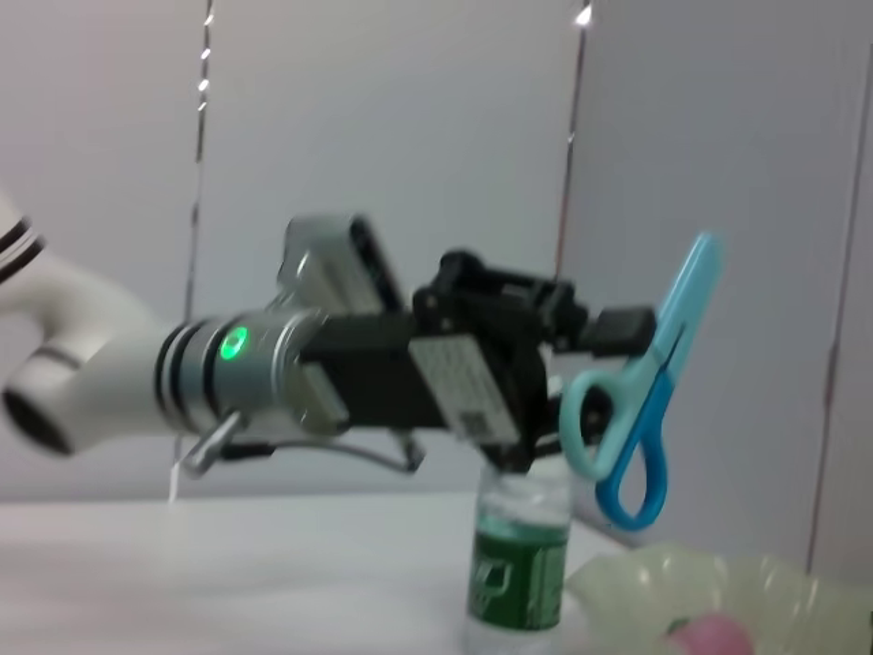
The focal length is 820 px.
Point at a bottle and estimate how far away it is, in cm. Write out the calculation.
Position in the image: (523, 511)
Opposite edges: (473, 552), (565, 560)
Size in the image = sqrt((565 - 473)**2 + (560 - 552)**2) = 92 px
Real size ~ 5.5 cm
Distance = focal length * real size / size in the image = 820 * 5.5 / 92 = 49.0 cm
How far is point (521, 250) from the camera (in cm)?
93.5
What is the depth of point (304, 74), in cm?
82.6
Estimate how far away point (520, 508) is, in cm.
49.4
